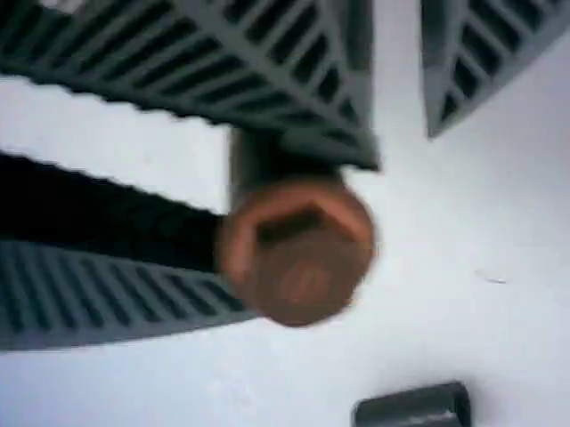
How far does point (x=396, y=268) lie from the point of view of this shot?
about 28.3 centimetres
